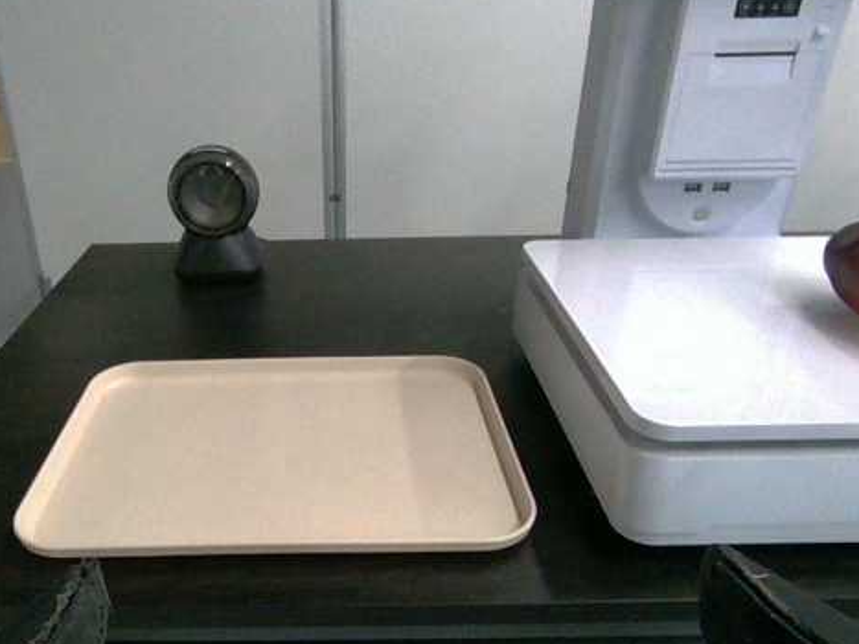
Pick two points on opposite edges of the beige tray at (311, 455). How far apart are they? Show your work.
Real size ~ 30.4 cm
Opposite edges: (47, 459), (514, 452)
Apparent size = sqrt((514 - 47)**2 + (459 - 452)**2) = 467 px
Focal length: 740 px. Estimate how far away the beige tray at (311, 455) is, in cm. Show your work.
Distance from the camera = focal length * real size / apparent size = 740 * 30.4 / 467 = 48.2 cm
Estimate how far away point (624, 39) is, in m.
0.601
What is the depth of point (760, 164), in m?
0.608
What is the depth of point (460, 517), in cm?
43.7
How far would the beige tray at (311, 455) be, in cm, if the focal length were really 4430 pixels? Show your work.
Distance from the camera = focal length * real size / apparent size = 4430 * 30.4 / 467 = 288.4 cm
